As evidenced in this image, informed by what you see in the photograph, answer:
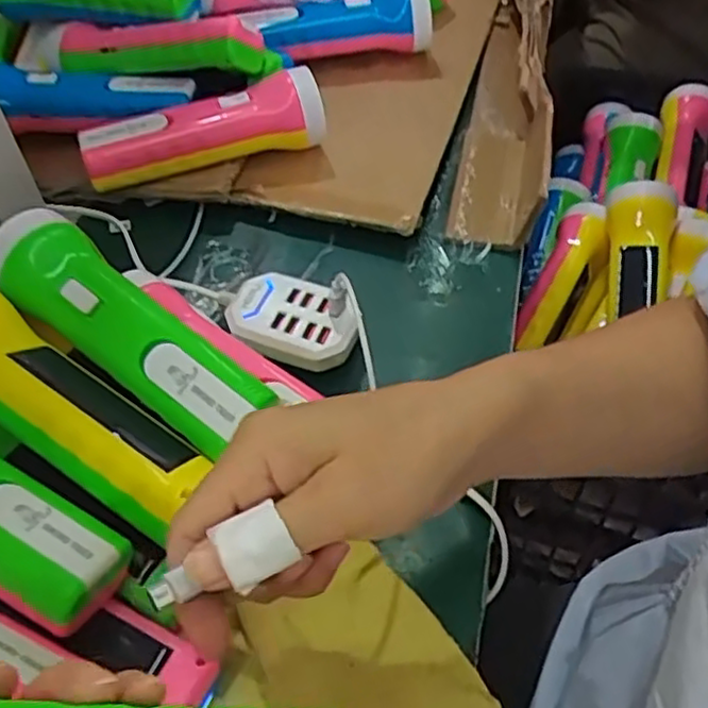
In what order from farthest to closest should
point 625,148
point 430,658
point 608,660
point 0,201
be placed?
1. point 625,148
2. point 0,201
3. point 608,660
4. point 430,658

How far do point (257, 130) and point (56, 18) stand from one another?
0.194 meters

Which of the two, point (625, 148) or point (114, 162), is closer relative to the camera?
point (114, 162)

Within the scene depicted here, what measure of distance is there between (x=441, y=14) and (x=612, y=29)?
0.389 metres

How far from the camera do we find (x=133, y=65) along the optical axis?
0.527m

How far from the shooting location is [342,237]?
0.492m

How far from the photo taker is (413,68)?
1.950 feet

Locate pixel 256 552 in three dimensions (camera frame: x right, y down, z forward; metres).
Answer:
(-0.031, 0.063, 0.238)

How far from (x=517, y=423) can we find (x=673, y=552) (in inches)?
9.44

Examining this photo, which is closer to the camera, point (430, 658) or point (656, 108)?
point (430, 658)

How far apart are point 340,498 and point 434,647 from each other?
0.434 ft

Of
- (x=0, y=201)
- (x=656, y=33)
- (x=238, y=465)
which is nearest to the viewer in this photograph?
(x=238, y=465)

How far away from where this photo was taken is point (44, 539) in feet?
0.959

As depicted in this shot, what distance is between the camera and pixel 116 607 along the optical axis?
1.035ft

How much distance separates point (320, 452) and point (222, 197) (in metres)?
0.302

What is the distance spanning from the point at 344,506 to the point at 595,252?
0.429 meters

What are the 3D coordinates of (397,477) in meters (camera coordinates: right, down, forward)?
(0.014, 0.040, 0.241)

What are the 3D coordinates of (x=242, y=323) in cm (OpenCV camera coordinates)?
(-6.2, -1.7, 41.8)

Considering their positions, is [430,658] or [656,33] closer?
[430,658]

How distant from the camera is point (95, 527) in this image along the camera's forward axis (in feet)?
1.008

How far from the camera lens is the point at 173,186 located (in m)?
0.506

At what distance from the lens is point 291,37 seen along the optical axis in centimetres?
58.4

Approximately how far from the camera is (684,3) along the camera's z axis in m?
0.790
